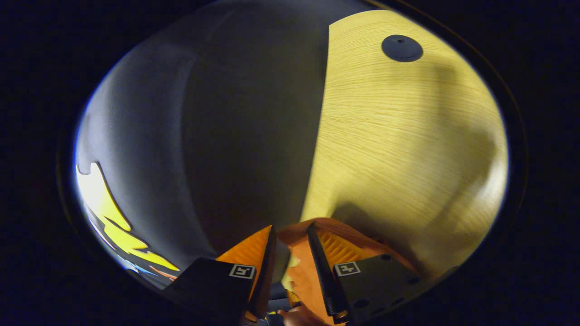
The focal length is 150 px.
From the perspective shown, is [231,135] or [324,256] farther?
[231,135]

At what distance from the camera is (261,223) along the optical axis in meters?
0.240

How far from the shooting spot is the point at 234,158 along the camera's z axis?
0.173 m

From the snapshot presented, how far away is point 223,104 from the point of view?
14.0 cm

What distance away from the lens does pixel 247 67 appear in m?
0.130

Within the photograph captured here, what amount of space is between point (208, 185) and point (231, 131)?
0.089 metres

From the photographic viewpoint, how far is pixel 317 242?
10.0 centimetres

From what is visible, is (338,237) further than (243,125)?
No

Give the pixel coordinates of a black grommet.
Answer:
(402, 48)

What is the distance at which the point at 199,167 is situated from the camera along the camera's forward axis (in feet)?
0.519

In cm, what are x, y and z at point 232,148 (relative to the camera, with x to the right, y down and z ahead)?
(-7.1, -2.5, 16.7)

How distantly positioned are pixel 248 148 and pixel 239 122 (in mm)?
38

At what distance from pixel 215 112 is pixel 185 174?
9.8 cm

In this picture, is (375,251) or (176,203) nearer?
(375,251)

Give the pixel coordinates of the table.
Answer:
(398, 136)

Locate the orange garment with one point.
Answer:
(304, 272)

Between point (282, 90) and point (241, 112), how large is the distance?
0.207ft

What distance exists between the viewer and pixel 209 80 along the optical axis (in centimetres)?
12.0

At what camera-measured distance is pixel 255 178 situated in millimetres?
198

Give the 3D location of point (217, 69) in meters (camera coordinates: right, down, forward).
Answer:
(-0.085, -0.129, 0.117)
